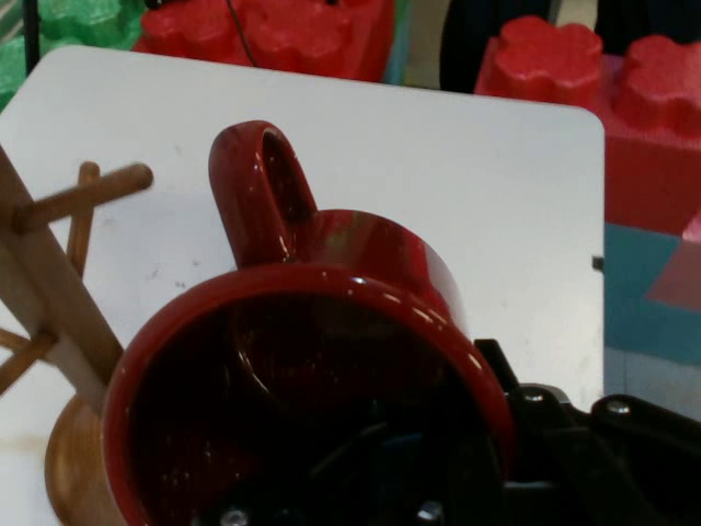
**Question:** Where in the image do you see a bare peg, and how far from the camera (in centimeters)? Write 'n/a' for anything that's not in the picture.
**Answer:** x=87, y=194, 22.3 centimetres

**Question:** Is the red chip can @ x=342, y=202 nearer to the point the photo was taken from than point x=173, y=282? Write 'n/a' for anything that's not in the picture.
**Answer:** n/a

